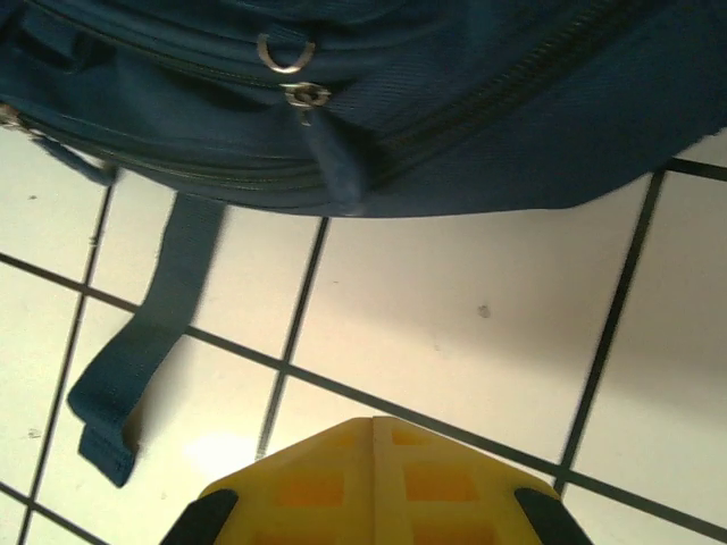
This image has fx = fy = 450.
For the log: distance between the spot at pixel 521,312 and the loose dark strap at 148,329 in centimeters? Just the number. Answer: 14.5
Tell me if the spot at pixel 645,451 is beyond 9.3 cm from the camera. Answer: yes
How far from the camera would you say the loose dark strap at 148,329 is in centimeters? Just the number. Answer: 18.3
The spot at pixel 607,194 is it farther from camera than the spot at pixel 125,316? Answer: no
does the spot at pixel 318,294 sit closer to the lens than the spot at pixel 652,229 does Answer: no
How far away from the viewer does the spot at pixel 521,312 sit in centimeters? Just the number. Answer: 14.5
depth of the spot at pixel 127,266
Report lengths in centimeters. Just the number. Answer: 18.8
